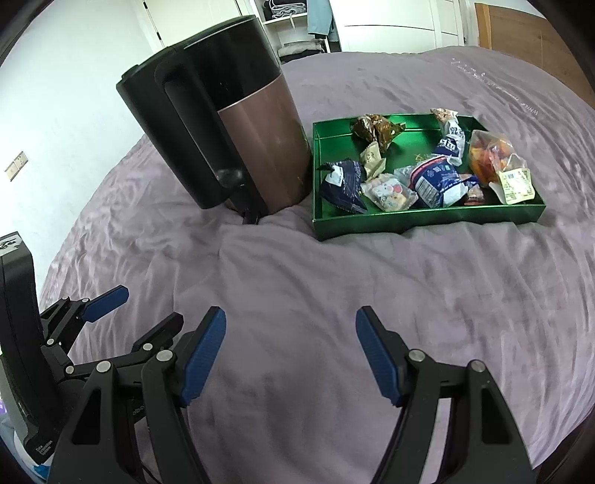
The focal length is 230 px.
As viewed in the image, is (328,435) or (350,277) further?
(350,277)

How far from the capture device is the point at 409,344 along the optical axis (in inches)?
5.19

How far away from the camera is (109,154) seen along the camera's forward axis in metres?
1.171

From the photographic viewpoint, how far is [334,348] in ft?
0.469

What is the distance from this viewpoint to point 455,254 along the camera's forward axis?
0.161 metres

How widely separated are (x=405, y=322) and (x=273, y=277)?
0.112 m

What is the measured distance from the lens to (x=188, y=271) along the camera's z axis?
0.714 feet

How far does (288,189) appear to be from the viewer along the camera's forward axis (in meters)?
0.266

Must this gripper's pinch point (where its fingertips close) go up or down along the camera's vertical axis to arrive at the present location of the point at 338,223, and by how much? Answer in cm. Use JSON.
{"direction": "up", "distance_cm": 5.9}

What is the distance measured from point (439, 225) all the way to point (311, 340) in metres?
0.155

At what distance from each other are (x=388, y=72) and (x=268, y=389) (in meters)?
0.741

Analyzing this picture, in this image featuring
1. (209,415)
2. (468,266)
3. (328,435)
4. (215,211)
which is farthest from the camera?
(215,211)

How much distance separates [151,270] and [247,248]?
12.9 centimetres

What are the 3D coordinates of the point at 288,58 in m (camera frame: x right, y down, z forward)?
(-0.015, -1.302, 1.171)

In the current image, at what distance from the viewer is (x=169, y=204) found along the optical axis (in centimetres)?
32.1

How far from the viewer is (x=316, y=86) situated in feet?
1.550

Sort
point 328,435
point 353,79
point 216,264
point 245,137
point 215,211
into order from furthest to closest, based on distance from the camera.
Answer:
point 353,79 → point 215,211 → point 216,264 → point 245,137 → point 328,435

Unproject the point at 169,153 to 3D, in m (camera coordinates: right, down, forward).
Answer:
(-0.088, -0.069, 0.139)

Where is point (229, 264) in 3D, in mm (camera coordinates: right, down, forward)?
(-60, 16, 217)

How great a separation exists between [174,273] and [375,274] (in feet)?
0.650

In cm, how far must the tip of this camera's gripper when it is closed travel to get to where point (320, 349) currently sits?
4.0

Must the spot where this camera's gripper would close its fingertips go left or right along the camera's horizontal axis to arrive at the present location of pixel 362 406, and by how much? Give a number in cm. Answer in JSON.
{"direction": "right", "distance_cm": 4.4}

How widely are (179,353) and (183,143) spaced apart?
13.7 cm

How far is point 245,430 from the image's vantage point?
0.384 feet

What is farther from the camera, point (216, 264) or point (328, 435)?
point (216, 264)

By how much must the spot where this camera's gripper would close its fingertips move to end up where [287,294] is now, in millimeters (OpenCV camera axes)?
(-4, 0, 50)
